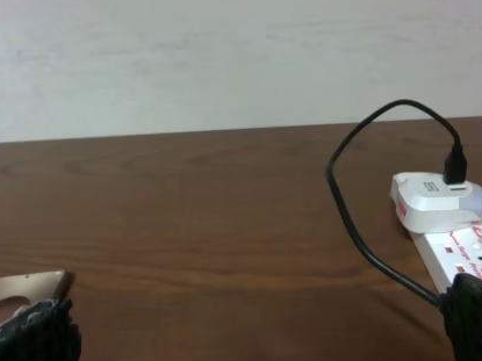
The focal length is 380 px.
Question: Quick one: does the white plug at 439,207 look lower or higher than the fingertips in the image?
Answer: Higher.

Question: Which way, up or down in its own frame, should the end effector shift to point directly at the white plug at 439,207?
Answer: Down.

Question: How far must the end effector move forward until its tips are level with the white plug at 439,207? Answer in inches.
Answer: About 8.1 in.

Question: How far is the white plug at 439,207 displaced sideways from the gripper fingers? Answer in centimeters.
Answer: Right: 16.1 cm.

